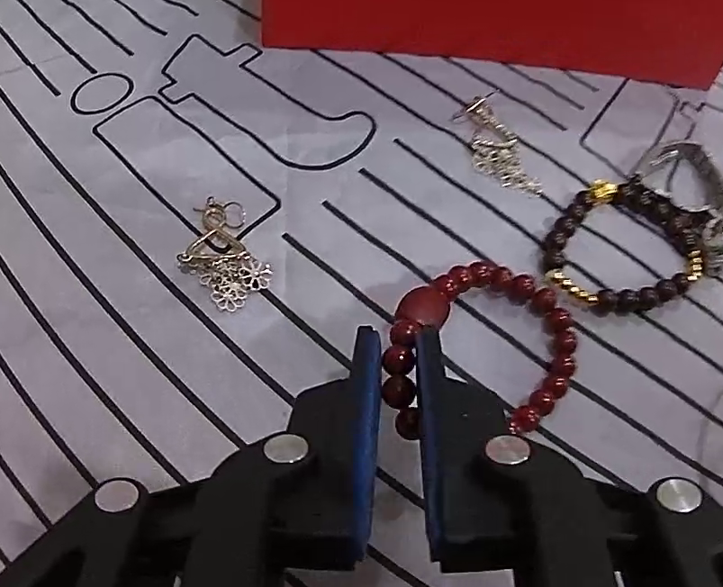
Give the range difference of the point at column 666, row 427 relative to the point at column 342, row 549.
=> 0.078 meters
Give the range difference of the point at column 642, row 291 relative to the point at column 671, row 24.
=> -0.031 meters
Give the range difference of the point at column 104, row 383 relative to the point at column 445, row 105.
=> -0.063 meters
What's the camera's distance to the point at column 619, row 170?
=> 0.199 meters
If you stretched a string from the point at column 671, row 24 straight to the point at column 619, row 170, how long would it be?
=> 0.078 meters
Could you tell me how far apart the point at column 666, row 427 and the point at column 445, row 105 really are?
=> 0.144 meters
